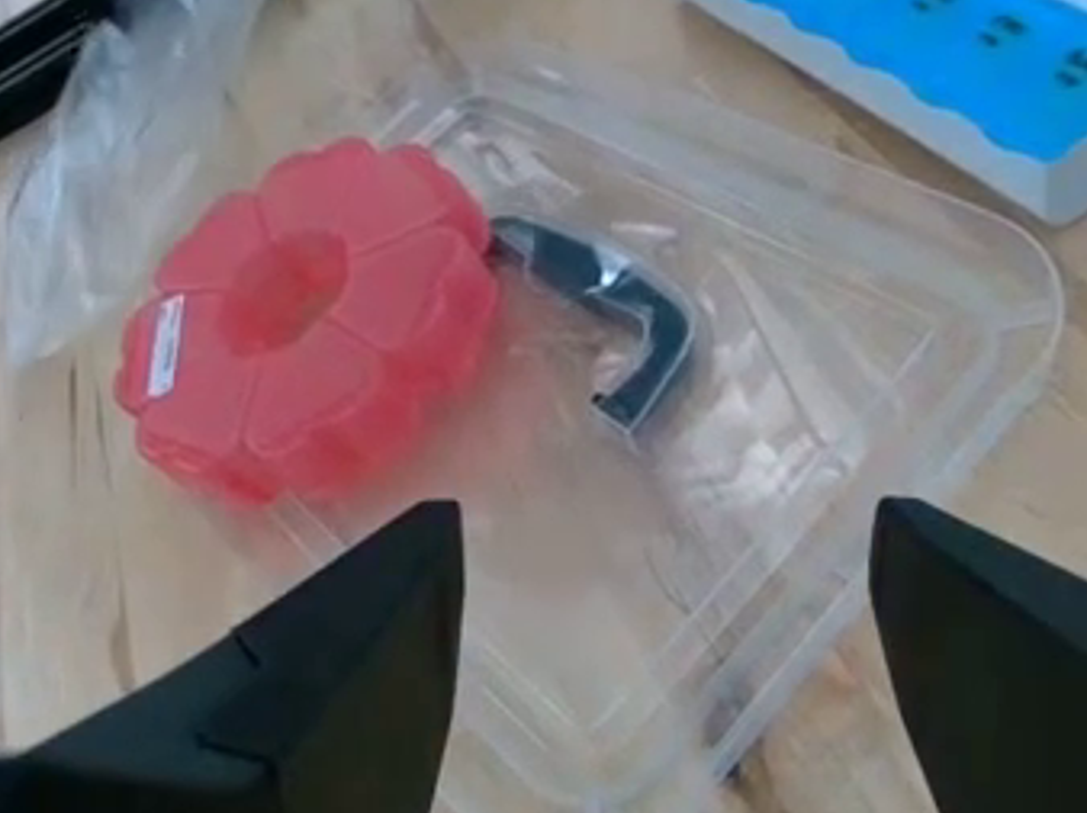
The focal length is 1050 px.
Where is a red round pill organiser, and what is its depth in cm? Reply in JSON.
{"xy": [310, 329], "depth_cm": 30.6}
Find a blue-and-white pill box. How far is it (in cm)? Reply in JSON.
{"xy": [1030, 11], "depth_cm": 28.1}
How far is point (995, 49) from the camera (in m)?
0.278
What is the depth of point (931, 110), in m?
0.280
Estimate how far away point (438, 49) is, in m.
0.430
